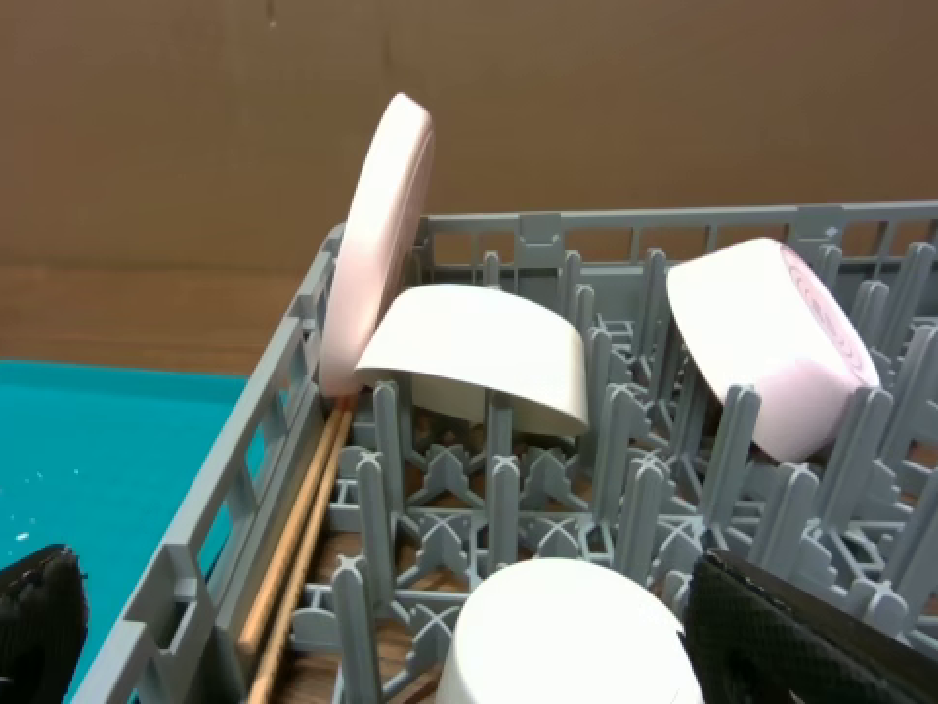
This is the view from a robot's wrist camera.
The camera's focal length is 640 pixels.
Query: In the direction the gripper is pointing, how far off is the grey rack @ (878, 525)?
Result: 0.164 m
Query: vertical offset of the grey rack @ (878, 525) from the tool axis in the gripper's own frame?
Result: down by 0.126 m
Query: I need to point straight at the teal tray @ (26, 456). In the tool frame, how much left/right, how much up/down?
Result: left by 0.234 m, then down by 0.163 m
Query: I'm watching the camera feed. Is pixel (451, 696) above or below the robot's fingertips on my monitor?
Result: below
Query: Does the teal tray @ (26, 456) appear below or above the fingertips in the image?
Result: above
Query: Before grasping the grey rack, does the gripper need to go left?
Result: no
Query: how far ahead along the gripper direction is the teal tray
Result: 0.271 m
